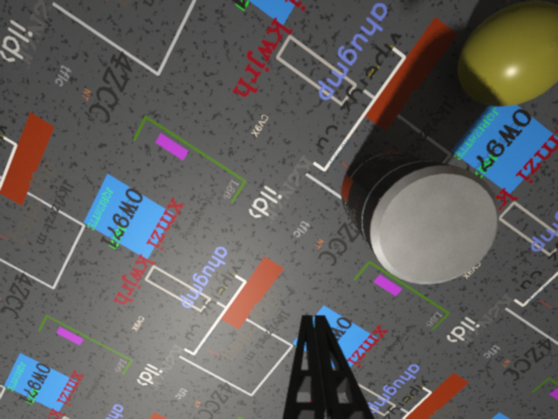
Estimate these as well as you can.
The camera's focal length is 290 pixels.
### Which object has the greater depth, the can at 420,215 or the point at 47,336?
the point at 47,336

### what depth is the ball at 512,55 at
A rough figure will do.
approx. 184 millimetres

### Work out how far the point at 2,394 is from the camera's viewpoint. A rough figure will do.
approx. 358 millimetres

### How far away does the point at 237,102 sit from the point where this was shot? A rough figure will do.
approx. 255 millimetres

